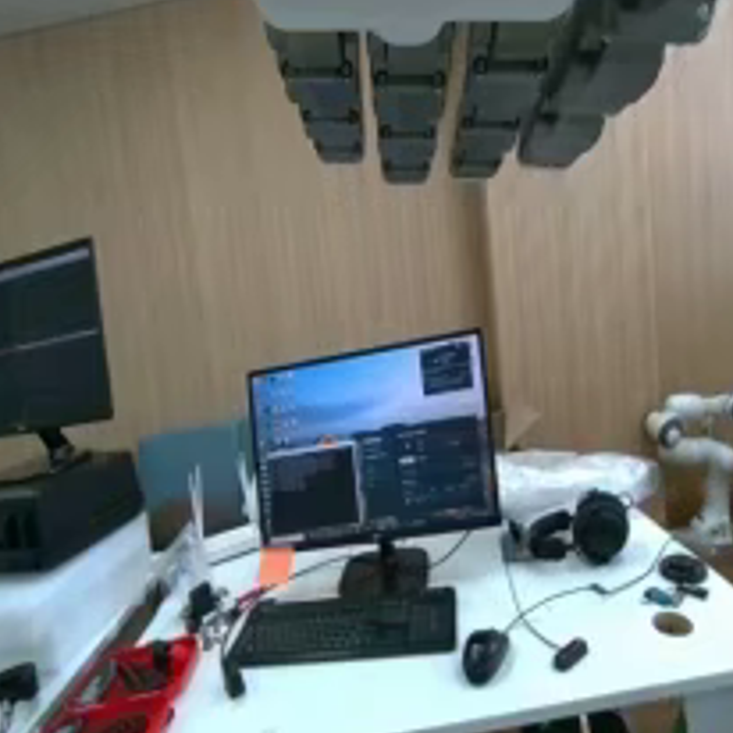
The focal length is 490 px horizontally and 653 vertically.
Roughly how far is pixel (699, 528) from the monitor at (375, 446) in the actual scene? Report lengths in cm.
about 219.1 cm

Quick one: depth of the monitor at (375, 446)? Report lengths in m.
about 1.083 m

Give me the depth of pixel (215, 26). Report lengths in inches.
about 106.3 in

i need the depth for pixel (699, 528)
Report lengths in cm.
about 241.0 cm

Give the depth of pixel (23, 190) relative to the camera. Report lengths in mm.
about 2773 mm

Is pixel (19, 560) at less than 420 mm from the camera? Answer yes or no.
no

